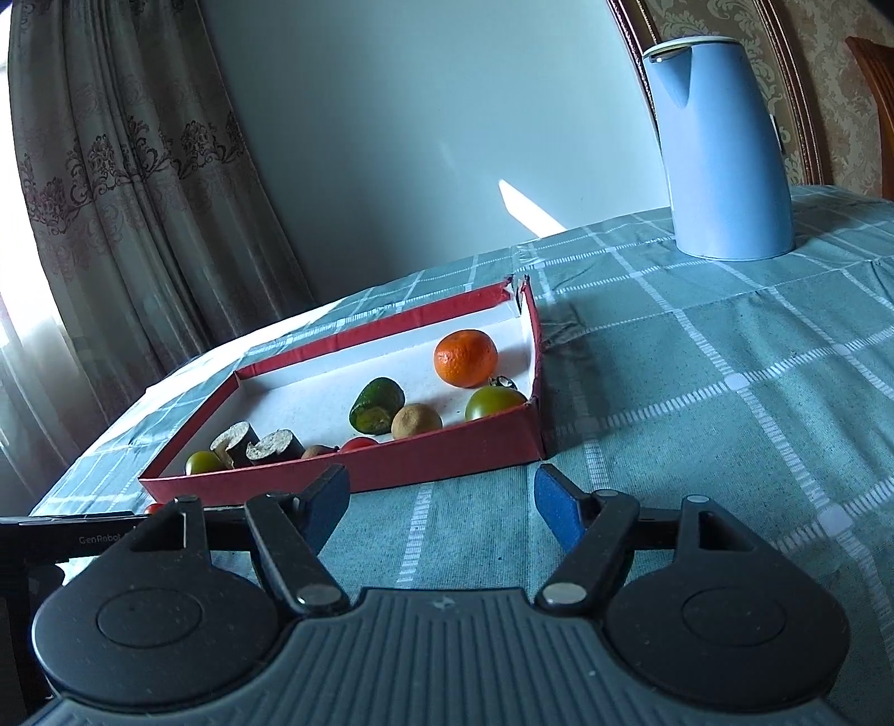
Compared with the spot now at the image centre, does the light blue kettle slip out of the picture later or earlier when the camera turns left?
earlier
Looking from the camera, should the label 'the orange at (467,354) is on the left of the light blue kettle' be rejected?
no
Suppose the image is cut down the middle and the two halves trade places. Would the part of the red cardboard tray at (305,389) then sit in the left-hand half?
no
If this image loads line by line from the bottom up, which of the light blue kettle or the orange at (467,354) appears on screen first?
the orange
